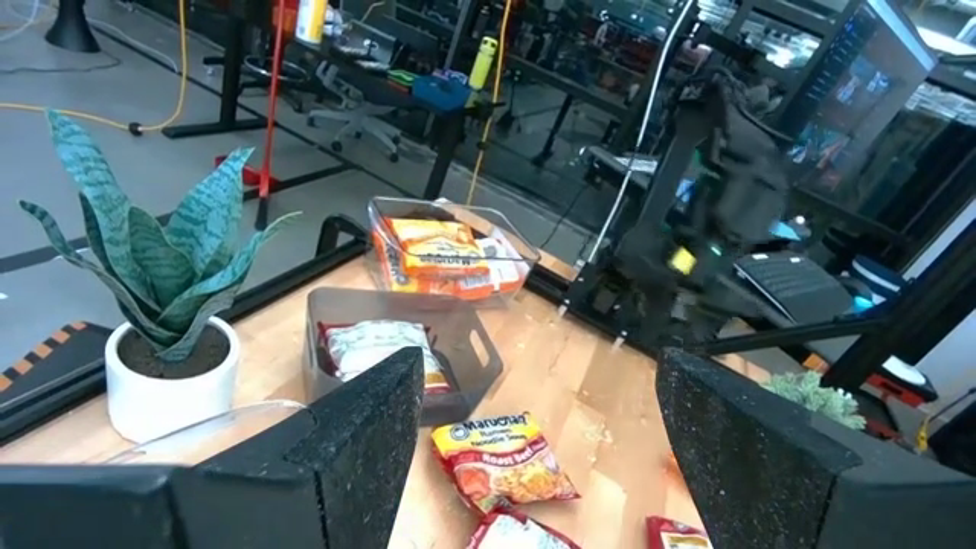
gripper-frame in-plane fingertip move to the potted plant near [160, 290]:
left: 10.3 in, then down: 3.1 in
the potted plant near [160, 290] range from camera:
14.6 in
